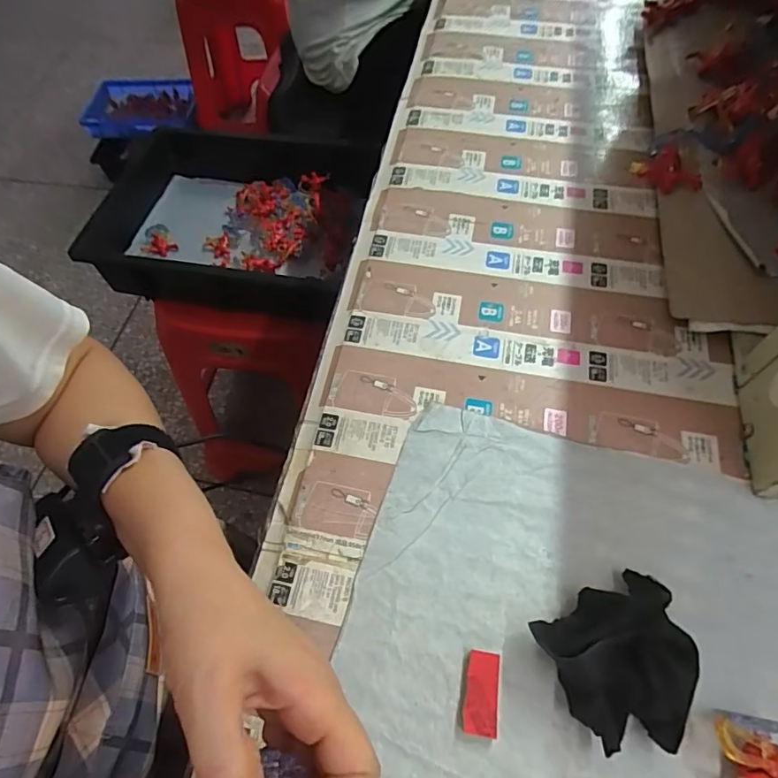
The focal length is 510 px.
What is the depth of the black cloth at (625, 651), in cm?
28.1
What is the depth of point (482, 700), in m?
0.29
